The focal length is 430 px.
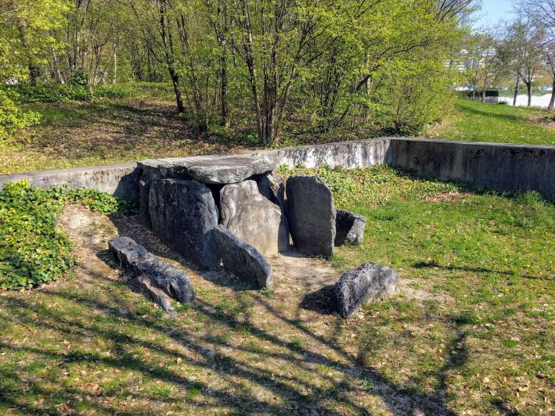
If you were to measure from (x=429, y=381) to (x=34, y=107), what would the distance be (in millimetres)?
17374

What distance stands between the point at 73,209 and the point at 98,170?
1.03m

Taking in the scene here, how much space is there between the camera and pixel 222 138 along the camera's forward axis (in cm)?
1512

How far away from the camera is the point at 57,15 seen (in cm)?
1001

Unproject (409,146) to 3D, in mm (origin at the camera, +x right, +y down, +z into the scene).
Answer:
(4290, -1997, 14050)

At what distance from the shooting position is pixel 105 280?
7015 mm

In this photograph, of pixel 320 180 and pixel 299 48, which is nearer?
pixel 320 180

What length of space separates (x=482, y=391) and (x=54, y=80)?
20.1m

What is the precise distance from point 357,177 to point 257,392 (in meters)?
9.04

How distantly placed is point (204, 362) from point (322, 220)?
4093 millimetres

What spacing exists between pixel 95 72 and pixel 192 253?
17.2m

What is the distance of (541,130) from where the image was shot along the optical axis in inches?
713

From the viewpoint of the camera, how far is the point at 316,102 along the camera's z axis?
14.4m

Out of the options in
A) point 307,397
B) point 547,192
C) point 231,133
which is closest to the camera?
point 307,397

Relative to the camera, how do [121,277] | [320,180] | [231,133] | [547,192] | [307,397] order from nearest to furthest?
[307,397]
[121,277]
[320,180]
[547,192]
[231,133]

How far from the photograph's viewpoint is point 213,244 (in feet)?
25.9

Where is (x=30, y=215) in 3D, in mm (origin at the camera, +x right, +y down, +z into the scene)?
(-4455, 133, 7683)

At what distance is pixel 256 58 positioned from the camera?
12839mm

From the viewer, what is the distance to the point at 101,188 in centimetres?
944

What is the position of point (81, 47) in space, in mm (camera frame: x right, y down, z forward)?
(-8916, -7329, 19304)

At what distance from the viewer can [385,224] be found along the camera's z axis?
10035mm

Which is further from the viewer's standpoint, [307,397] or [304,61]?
[304,61]

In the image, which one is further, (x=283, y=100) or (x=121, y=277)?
(x=283, y=100)
